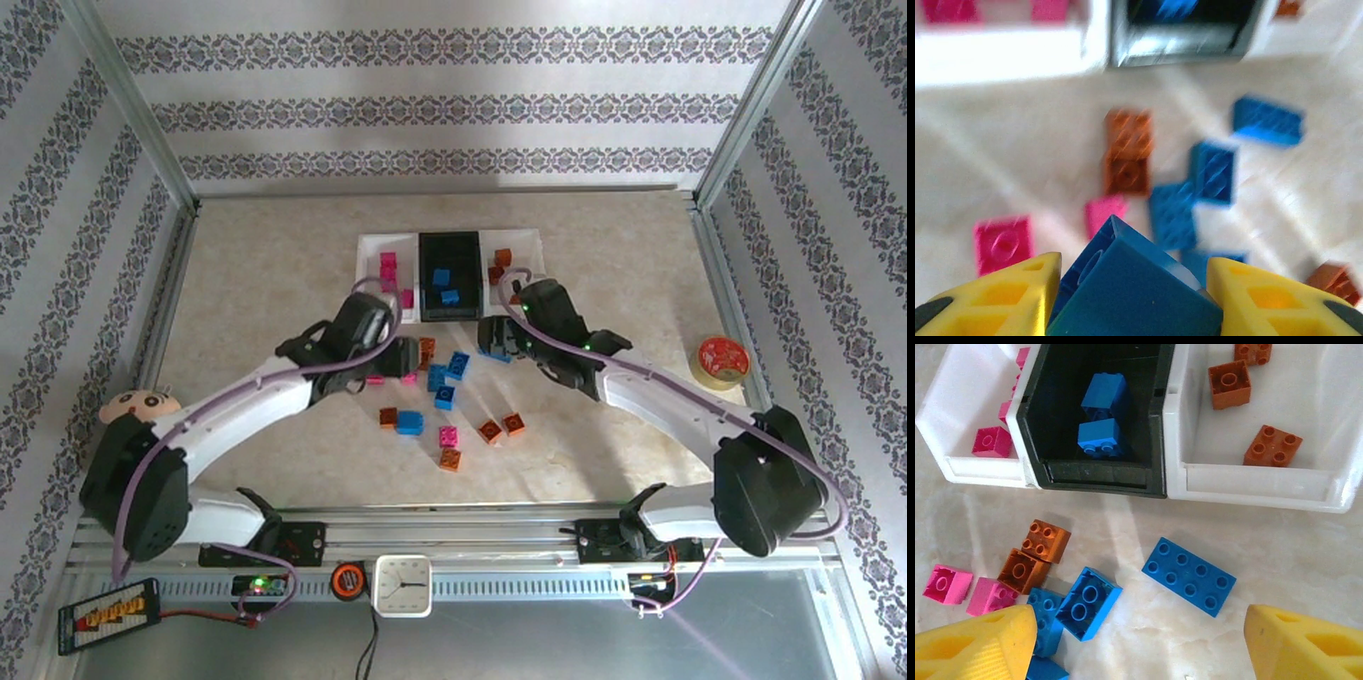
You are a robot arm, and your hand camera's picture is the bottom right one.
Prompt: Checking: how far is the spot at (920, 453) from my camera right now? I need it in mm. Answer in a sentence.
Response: Along the camera's viewing axis, the spot at (920, 453) is 368 millimeters out.

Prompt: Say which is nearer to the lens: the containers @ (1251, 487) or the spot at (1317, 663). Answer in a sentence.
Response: For the containers @ (1251, 487) versus the spot at (1317, 663), closer to the camera is the spot at (1317, 663).

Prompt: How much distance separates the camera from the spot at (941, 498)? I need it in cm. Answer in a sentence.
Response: In camera coordinates, the spot at (941, 498) has a depth of 33.0 centimeters.

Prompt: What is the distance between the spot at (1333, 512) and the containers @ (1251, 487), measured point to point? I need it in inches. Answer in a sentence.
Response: Measured in 3D, the distance from the spot at (1333, 512) to the containers @ (1251, 487) is 2.1 inches.

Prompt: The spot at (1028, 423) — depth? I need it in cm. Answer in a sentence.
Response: The z-distance from the camera to the spot at (1028, 423) is 21.9 centimeters.

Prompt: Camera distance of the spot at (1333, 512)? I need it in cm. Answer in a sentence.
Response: Seen from the camera, the spot at (1333, 512) lies at a depth of 17.8 centimeters.

